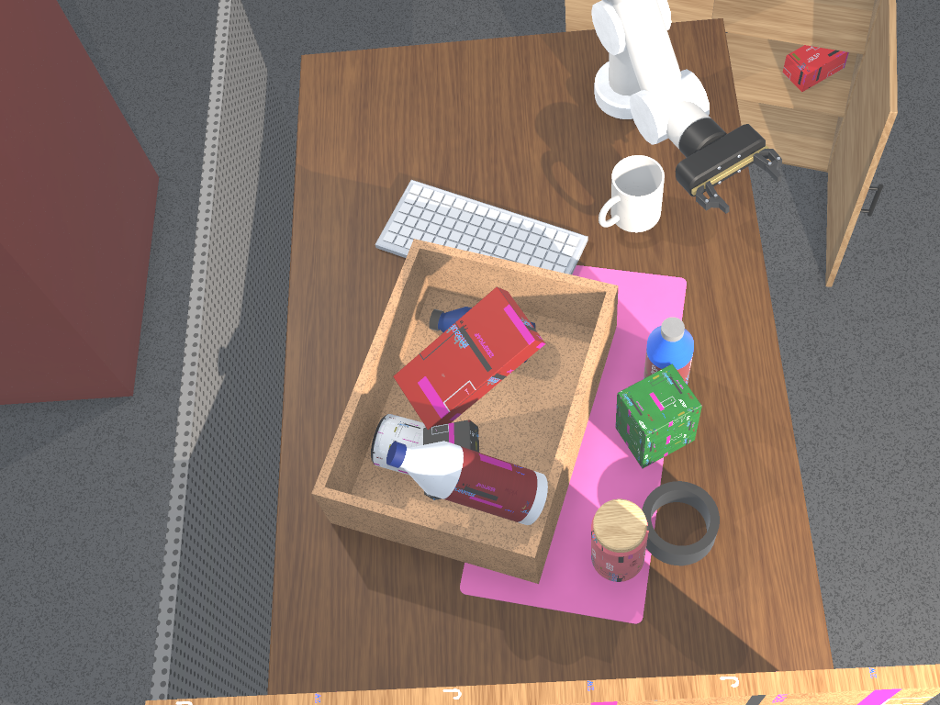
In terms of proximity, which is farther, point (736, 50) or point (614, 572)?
point (736, 50)

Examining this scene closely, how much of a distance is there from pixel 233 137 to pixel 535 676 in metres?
0.92

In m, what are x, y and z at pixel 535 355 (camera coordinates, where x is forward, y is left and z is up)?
(1.644, -0.096, -0.005)

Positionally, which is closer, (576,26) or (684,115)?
(684,115)

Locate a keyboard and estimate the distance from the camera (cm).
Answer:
(477,229), 173.7 cm

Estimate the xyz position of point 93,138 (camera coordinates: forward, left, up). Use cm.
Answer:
(260.0, 86.8, 49.4)

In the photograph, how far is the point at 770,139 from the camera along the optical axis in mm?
2896

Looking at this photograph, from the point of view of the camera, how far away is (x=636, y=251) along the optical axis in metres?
1.71

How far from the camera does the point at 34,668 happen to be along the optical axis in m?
2.46

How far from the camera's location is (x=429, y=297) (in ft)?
5.59

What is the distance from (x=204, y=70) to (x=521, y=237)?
5.912 ft

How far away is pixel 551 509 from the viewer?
1428 millimetres

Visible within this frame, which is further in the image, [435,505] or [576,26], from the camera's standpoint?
[576,26]

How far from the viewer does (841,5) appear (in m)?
2.52

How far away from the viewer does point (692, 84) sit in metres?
1.66

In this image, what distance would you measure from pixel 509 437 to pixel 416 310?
0.24 meters

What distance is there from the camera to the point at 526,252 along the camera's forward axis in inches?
67.23

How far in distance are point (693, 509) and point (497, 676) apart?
34.3cm

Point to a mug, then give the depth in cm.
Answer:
(634, 183), 173.8 cm
